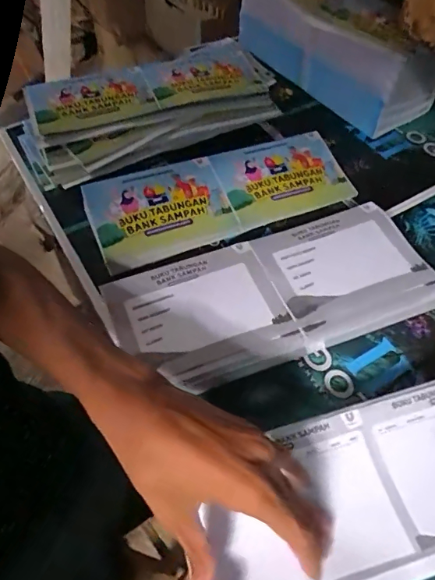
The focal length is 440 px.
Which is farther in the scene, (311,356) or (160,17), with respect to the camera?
(160,17)

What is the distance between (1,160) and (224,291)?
146.4 cm

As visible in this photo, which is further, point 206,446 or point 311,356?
point 311,356

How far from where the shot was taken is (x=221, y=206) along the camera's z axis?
508 millimetres

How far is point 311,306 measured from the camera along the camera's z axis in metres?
0.411

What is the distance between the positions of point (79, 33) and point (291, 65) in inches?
51.96

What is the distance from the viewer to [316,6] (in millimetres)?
586

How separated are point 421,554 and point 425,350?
185 millimetres

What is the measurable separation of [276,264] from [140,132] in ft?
0.860

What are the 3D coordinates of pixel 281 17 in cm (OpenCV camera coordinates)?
(9.3, -39.2, 63.8)

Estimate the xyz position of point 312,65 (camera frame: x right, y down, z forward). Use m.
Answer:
(0.137, -0.322, 0.636)

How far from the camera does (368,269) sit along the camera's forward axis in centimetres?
43.5

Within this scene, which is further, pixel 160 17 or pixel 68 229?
pixel 160 17

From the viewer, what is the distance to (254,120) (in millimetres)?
600

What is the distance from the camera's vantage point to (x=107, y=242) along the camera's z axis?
1.574 ft

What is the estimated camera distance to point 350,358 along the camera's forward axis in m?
0.416

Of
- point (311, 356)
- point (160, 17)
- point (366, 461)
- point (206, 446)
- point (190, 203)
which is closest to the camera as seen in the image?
point (206, 446)

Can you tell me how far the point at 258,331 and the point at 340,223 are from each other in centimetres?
16.1

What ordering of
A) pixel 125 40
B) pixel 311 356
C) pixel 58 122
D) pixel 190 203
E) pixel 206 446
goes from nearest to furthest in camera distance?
1. pixel 206 446
2. pixel 311 356
3. pixel 190 203
4. pixel 58 122
5. pixel 125 40

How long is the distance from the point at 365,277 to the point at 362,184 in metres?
0.191

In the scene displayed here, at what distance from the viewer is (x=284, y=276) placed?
0.433 m

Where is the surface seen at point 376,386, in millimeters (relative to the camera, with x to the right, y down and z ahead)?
(144, 87, 402)

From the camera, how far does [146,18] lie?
3.476ft
